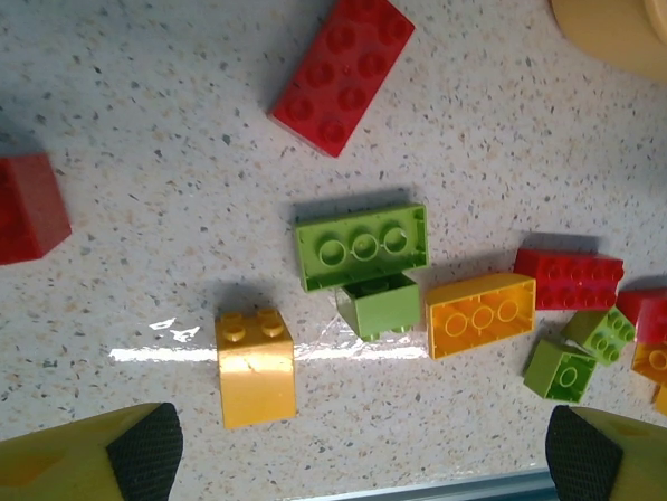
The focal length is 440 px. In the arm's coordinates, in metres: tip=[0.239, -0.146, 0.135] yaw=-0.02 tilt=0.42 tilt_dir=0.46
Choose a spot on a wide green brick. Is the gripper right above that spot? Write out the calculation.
Wide green brick: pixel (361, 246)
Where the gripper would land: (267, 271)
Error right in the image ≈ 0.043 m
Error up in the image ≈ 0.011 m
Image right, in the arm's axes = (cos(yaw), sin(yaw)) = (cos(-0.02), sin(-0.02)) = (1.000, -0.020)
Image up, in the arm's axes = (-sin(yaw), cos(yaw)) = (0.020, 1.000)
Move = error right × image right + error up × image up = 0.043 × (1.000, -0.020) + 0.011 × (0.020, 1.000) = (0.043, 0.010) m
New position = tip + move = (0.239, -0.146) + (0.043, 0.010) = (0.282, -0.136) m
Length of the move = √(0.043² + 0.010²) = 0.044 m
Lined up (within 0.02 m)? 0.044 ≥ 0.02, so no
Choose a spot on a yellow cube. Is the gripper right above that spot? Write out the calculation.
Yellow cube: pixel (257, 367)
Where the gripper would land: (267, 271)
Error right in the image ≈ -0.011 m
Error up in the image ≈ -0.031 m
Image right, in the arm's axes = (cos(yaw), sin(yaw)) = (cos(-0.02), sin(-0.02)) = (1.000, -0.020)
Image up, in the arm's axes = (-sin(yaw), cos(yaw)) = (0.020, 1.000)
Move = error right × image right + error up × image up = -0.011 × (1.000, -0.020) + (-0.031) × (0.020, 1.000) = (-0.012, -0.031) m
New position = tip + move = (0.239, -0.146) + (-0.012, -0.031) = (0.227, -0.177) m
Length of the move = √((-0.012)² + (-0.031)²) = 0.033 m
Lined up (within 0.02 m)? 0.033 ≥ 0.02, so no
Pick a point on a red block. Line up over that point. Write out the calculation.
Red block: pixel (570, 280)
Where the gripper would land: (267, 271)
Error right in the image ≈ 0.164 m
Error up in the image ≈ -0.016 m
Image right, in the arm's axes = (cos(yaw), sin(yaw)) = (cos(-0.02), sin(-0.02)) = (1.000, -0.020)
Image up, in the arm's axes = (-sin(yaw), cos(yaw)) = (0.020, 1.000)
Move = error right × image right + error up × image up = 0.164 × (1.000, -0.020) + (-0.016) × (0.020, 1.000) = (0.164, -0.019) m
New position = tip + move = (0.239, -0.146) + (0.164, -0.019) = (0.403, -0.165) m
Length of the move = √(0.164² + (-0.019)²) = 0.165 m
Lined up before moving (within 0.02 m)? 0.165 ≥ 0.02, so no
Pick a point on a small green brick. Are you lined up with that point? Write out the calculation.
Small green brick: pixel (380, 304)
Where the gripper would land: (267, 271)
Error right in the image ≈ 0.043 m
Error up in the image ≈ -0.010 m
Image right, in the arm's axes = (cos(yaw), sin(yaw)) = (cos(-0.02), sin(-0.02)) = (1.000, -0.020)
Image up, in the arm's axes = (-sin(yaw), cos(yaw)) = (0.020, 1.000)
Move = error right × image right + error up × image up = 0.043 × (1.000, -0.020) + (-0.010) × (0.020, 1.000) = (0.043, -0.011) m
New position = tip + move = (0.239, -0.146) + (0.043, -0.011) = (0.282, -0.157) m
Length of the move = √(0.043² + (-0.011)²) = 0.044 m
Lined up (within 0.02 m)? 0.044 ≥ 0.02, so no
